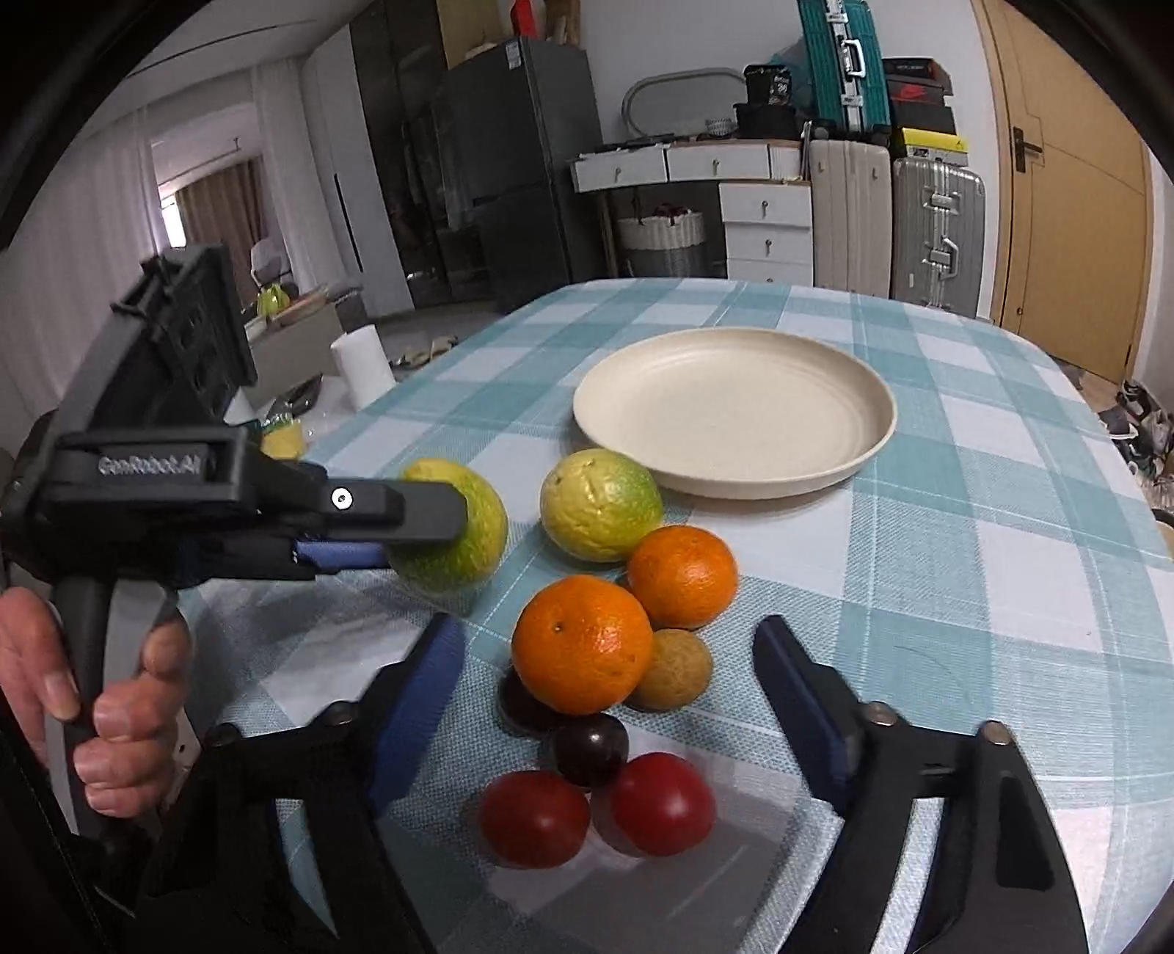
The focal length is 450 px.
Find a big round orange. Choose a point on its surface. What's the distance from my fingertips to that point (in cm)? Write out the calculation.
Where the fingertips would meet: at (611, 632), depth ≈ 12.9 cm
Big round orange: at (580, 650), depth ≈ 11.8 cm
Ahead = object depth - fingertip depth = 11.8 - 12.9 = -1.1 cm
Right of the fingertips ≈ -0.9 cm
Down from the fingertips ≈ 0.2 cm
Distance = √(ahead² + right² + down²) = √((-1.1)² + (-0.9)² + 0.2²) = 1.4 cm
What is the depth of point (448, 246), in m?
2.144
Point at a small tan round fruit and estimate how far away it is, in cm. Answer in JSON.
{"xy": [679, 674], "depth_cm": 13.2}
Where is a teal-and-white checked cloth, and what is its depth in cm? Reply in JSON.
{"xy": [992, 571], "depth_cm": 15.4}
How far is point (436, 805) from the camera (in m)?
0.125
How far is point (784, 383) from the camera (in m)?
0.292
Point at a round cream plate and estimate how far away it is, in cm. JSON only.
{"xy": [727, 412], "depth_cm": 27.8}
